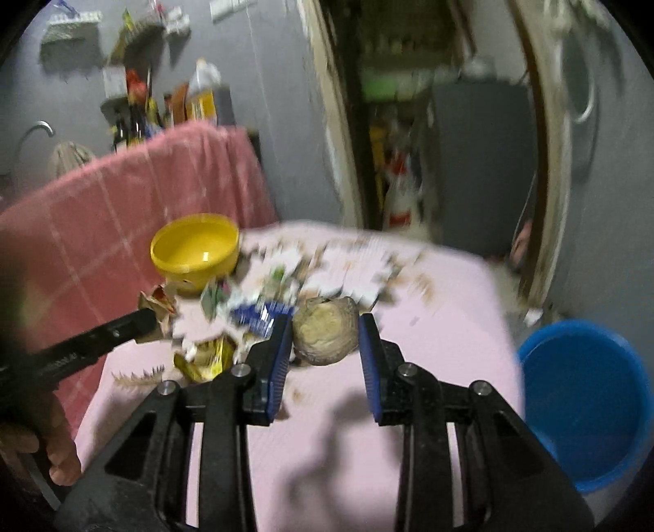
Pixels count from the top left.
What depth would a depth sensor at the camera report for the spot at x=153, y=211?
Answer:
34.8 centimetres
What is the distance between the camera and the spot at x=379, y=70?
Answer:
147.0 centimetres
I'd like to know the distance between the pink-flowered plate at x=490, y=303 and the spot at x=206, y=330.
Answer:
Not in frame
the depth at the yellow bowl at x=195, y=249?
Answer:
39.1 centimetres
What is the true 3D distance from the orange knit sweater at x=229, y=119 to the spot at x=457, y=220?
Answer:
No orange knit sweater visible
